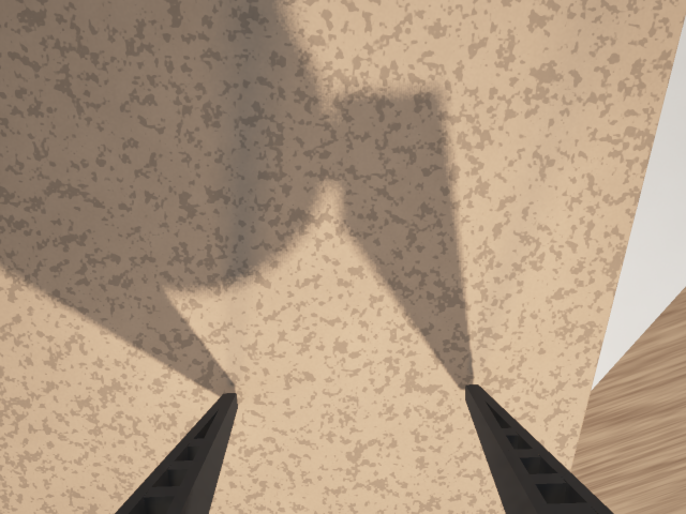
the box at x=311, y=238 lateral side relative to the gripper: Left
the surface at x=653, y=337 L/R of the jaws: Right
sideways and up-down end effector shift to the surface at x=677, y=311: Right by 125 millimetres and up by 2 millimetres
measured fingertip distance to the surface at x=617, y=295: 113 millimetres
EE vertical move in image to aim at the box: Up
